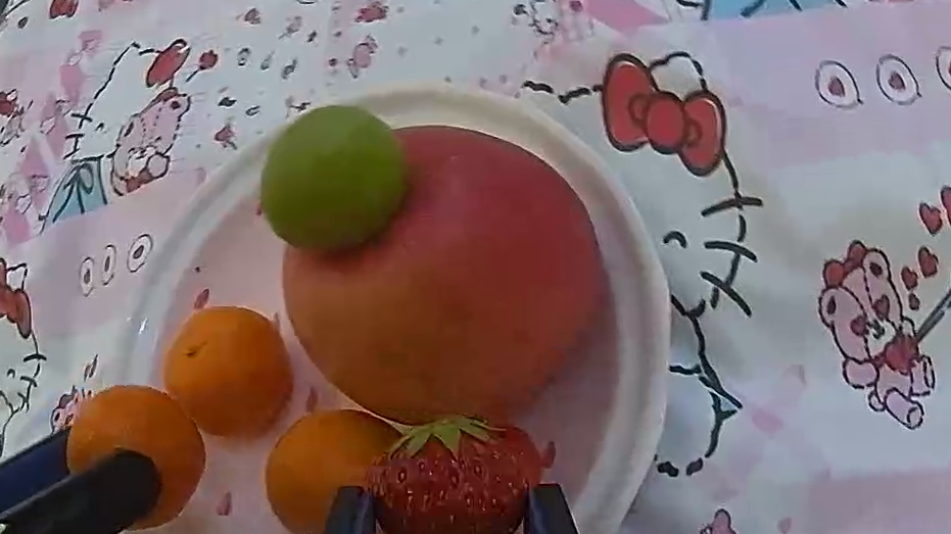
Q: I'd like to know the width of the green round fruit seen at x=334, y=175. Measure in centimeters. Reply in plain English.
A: Width-wise, the green round fruit seen at x=334, y=175 comes in at 3.1cm.
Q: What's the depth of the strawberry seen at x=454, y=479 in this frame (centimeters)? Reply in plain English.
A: From the viewpoint of this photo, the strawberry seen at x=454, y=479 is 11.6cm away.
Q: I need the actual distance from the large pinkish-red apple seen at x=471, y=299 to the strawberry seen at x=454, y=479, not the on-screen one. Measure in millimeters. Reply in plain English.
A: The actual distance between the large pinkish-red apple seen at x=471, y=299 and the strawberry seen at x=454, y=479 is close to 40mm.
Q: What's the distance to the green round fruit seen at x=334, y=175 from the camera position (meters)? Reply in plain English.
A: From the viewpoint of this photo, the green round fruit seen at x=334, y=175 is 0.123m away.
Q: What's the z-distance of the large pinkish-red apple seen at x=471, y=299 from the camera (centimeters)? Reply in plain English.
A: The camera is separated from the large pinkish-red apple seen at x=471, y=299 by 13.5cm.
